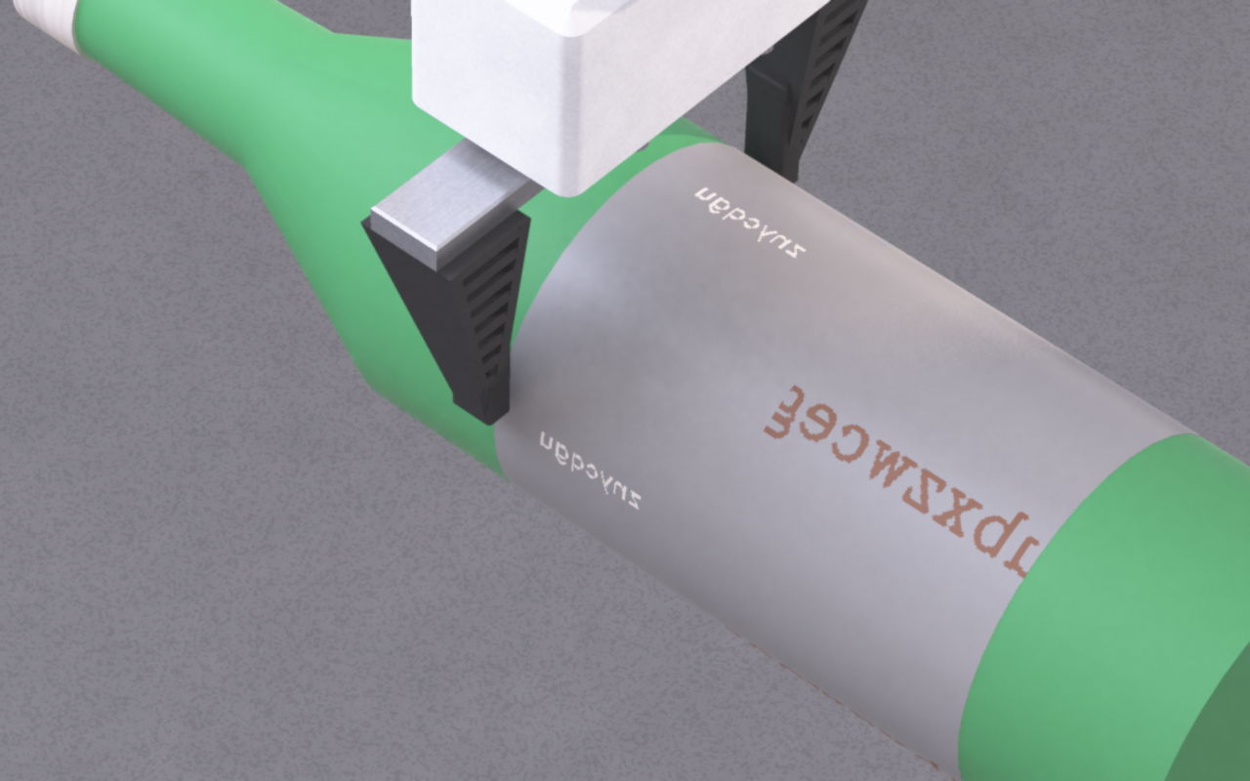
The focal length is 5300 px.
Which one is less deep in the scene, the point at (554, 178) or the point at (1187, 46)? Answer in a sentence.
The nearer one is the point at (554, 178).
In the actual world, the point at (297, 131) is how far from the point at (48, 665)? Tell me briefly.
Somewhere around 144.9 cm.
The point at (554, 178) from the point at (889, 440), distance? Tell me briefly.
About 7.6 cm, straight-line.
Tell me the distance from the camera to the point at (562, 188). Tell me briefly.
91.6 cm or so.
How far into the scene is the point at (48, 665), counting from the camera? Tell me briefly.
Roughly 243.3 cm.
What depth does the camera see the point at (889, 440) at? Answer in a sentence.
The point at (889, 440) sits about 93.2 cm away.
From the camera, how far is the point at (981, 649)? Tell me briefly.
Roughly 91.9 cm.
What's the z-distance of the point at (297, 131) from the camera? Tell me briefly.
100.9 cm, roughly.
